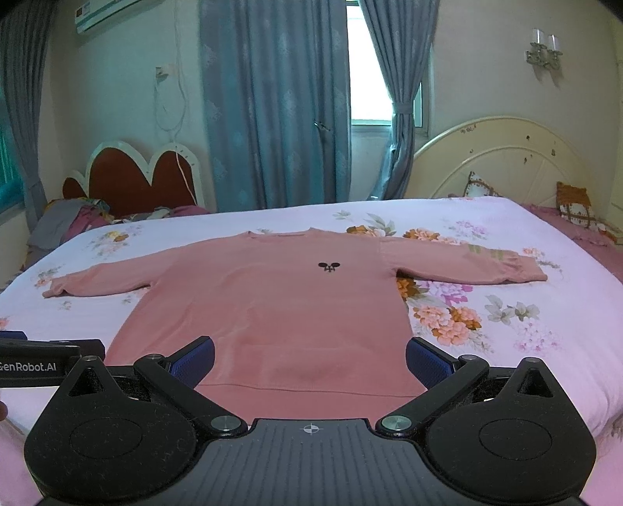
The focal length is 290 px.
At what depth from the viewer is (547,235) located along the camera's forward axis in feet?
2.163

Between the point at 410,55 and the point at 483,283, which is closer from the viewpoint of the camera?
the point at 483,283

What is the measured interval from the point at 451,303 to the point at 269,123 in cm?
146.0

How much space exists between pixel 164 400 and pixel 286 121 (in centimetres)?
167.4

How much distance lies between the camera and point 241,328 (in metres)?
0.439

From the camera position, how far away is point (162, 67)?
138.8 cm

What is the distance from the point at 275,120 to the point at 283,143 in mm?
151

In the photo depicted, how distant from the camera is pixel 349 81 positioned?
4.385 feet

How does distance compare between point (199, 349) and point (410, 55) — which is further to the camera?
point (410, 55)

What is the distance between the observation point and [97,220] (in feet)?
5.215

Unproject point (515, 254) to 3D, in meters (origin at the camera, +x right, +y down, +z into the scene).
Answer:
(0.504, -0.034, 0.575)

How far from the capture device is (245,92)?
1.427 m

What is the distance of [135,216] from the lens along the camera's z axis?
5.521 ft

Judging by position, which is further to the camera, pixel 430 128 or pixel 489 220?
pixel 430 128

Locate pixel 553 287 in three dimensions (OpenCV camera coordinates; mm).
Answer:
(527, 41, 457)

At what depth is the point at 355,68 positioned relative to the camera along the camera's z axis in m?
1.378

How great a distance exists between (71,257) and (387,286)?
96.8 cm
